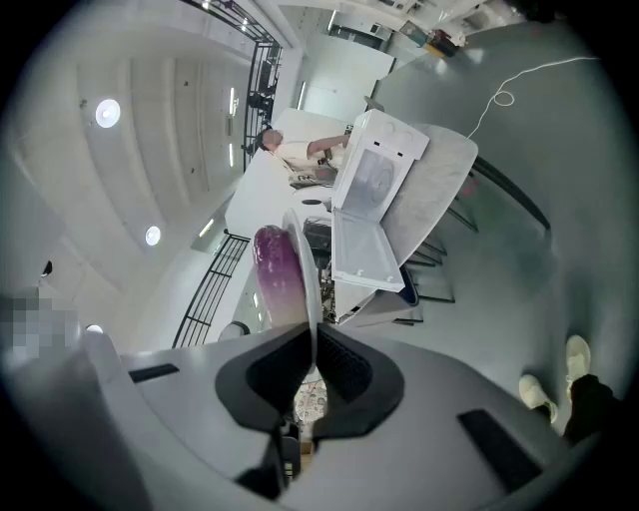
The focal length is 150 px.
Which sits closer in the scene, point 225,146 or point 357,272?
point 357,272

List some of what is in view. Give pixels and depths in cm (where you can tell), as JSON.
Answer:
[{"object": "plate", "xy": [307, 269]}, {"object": "eggplant", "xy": [278, 274], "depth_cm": 11.1}]

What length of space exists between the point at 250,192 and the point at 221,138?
3783mm

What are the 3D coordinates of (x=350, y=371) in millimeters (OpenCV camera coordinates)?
(18, 64, 69)

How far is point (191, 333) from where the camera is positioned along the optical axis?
285.3 centimetres

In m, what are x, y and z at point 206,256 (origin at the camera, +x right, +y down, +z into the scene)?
(-3.376, 0.111, 3.924)

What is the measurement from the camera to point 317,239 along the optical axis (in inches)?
143.57

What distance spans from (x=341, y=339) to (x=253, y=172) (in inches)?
153.79

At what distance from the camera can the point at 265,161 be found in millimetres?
2934

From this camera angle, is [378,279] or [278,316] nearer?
[278,316]

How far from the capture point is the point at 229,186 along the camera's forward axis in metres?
5.594

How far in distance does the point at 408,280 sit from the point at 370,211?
0.478m

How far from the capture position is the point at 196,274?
358.2 centimetres

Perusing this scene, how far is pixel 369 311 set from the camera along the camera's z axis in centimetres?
64.9

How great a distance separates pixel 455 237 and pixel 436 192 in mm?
832

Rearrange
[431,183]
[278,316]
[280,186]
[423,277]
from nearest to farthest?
[278,316] < [431,183] < [423,277] < [280,186]

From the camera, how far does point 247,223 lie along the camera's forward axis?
4.028 metres

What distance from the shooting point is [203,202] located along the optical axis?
15.977 ft
